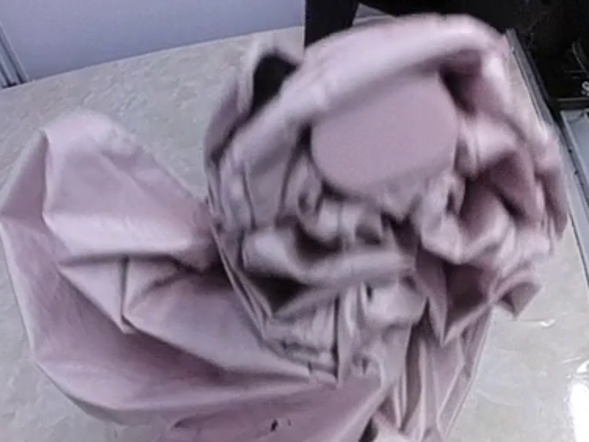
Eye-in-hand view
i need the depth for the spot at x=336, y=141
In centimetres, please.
8.1 cm.

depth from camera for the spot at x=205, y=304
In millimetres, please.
119 mm.

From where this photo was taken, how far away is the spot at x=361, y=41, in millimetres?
79 mm.

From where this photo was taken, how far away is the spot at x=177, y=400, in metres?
0.121 m.

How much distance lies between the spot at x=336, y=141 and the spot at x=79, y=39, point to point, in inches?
32.0 in.

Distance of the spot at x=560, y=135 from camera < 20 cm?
No.

